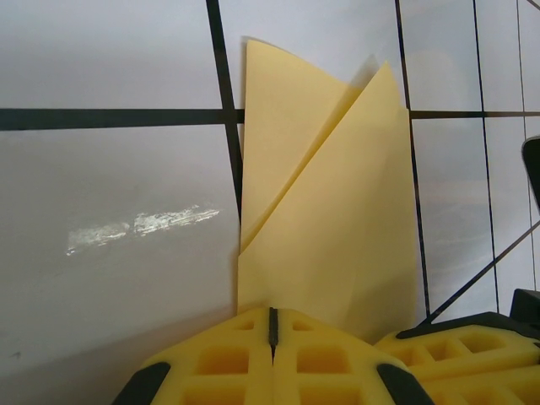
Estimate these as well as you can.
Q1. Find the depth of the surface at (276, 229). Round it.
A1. 4 inches.

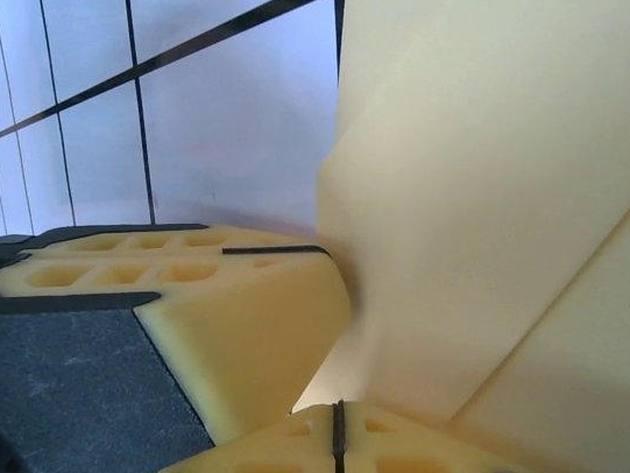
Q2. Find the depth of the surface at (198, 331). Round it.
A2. 3 inches.

